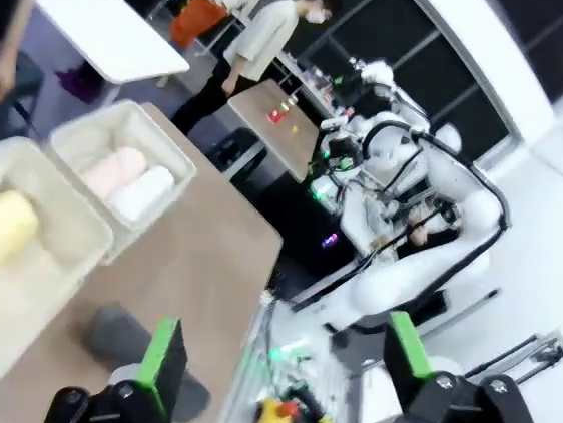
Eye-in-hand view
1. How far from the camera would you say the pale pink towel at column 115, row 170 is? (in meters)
About 0.634 meters
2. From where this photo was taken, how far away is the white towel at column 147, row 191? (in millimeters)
About 637 millimeters
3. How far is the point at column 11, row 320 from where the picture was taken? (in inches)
About 15.0 inches
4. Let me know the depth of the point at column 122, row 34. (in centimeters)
About 113.8 centimeters
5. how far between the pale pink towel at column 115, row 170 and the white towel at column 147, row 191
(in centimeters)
About 7.8 centimeters
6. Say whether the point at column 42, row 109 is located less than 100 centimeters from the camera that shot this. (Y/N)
N
